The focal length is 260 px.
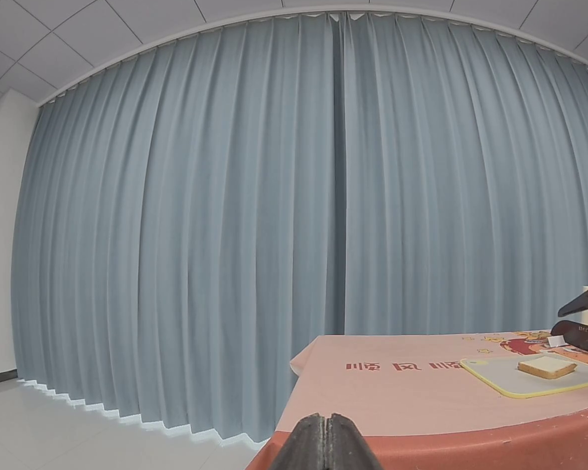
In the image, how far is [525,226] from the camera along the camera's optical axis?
112.1 cm

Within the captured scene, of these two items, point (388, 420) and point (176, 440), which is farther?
point (176, 440)

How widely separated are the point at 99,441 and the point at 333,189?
6.586ft

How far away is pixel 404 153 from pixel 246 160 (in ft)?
2.872

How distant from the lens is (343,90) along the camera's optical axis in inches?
57.66

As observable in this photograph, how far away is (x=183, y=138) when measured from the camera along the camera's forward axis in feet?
5.257

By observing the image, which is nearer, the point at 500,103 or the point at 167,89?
the point at 500,103

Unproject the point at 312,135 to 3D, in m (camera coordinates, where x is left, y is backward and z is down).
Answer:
(-0.094, -1.426, -0.555)

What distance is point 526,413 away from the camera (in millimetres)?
182

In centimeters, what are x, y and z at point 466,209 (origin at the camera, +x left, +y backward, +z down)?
(-90.1, -121.3, -16.6)

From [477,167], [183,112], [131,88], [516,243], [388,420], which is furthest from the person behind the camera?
[131,88]

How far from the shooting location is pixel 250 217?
1392 mm

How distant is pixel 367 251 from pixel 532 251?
1.011 meters

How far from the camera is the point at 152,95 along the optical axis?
174.5 cm

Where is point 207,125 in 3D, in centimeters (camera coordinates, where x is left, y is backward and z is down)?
(54.4, -158.1, -69.7)

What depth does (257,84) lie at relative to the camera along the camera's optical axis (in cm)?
156.7

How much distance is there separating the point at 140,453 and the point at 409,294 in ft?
5.659

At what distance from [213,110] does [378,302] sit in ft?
5.005

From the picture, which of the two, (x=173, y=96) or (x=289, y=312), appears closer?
(x=289, y=312)

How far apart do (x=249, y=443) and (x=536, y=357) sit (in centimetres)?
145.9

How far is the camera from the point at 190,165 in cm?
152.1

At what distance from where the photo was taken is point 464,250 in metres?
1.159

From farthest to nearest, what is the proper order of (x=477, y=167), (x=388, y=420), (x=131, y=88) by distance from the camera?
(x=131, y=88), (x=477, y=167), (x=388, y=420)
